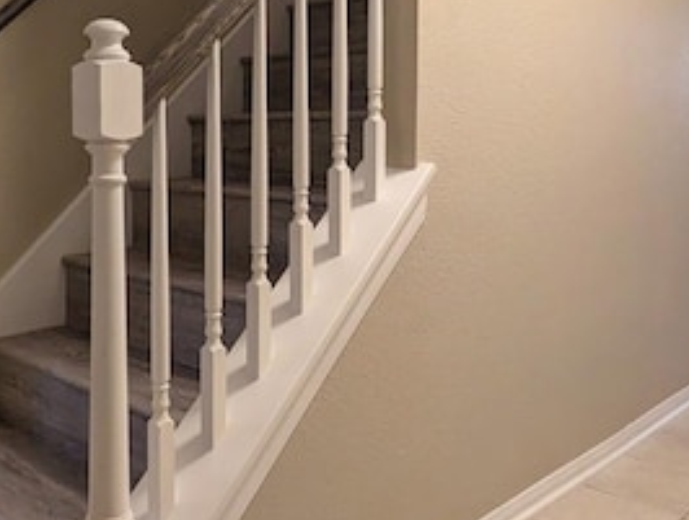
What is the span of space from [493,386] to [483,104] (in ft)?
2.31

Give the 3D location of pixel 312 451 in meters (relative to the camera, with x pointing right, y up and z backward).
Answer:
(-0.07, -0.36, -1.55)

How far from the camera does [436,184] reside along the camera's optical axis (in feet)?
5.86

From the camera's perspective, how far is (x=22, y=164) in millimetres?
2188

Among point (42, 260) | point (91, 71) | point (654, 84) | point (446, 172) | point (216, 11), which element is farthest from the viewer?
point (654, 84)

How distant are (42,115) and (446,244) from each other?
1263mm

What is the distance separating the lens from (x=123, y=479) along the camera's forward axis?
4.06ft

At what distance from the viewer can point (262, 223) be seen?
1.42m

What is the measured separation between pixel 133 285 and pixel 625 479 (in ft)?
5.11

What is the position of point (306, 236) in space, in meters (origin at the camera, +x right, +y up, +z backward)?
(-0.08, 0.05, -1.49)

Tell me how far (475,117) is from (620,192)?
869 mm

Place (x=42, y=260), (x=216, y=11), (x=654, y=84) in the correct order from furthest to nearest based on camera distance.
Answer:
(x=654, y=84) → (x=42, y=260) → (x=216, y=11)

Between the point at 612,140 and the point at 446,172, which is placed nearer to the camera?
the point at 446,172

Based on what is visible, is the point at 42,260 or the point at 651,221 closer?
the point at 42,260

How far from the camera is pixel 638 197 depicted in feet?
8.73

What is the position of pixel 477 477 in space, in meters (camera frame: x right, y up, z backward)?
(0.31, -0.52, -2.05)

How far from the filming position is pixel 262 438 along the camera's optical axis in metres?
1.40

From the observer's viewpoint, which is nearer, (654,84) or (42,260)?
(42,260)

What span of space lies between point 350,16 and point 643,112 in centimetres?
98

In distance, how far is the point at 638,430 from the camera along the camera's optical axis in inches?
111

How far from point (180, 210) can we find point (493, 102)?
0.97m

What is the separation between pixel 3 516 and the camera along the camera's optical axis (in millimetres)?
1641

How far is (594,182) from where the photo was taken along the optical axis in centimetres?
240
